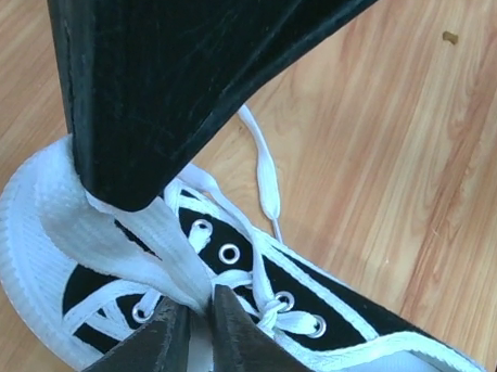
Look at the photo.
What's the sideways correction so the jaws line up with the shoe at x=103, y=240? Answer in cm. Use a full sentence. Seen from the wrist camera, the shoe at x=103, y=240 is offset from the fingertips by 1.8 cm to the left.
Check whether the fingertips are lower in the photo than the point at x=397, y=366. No.
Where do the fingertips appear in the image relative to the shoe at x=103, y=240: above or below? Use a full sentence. The fingertips appear below the shoe at x=103, y=240 in the image.
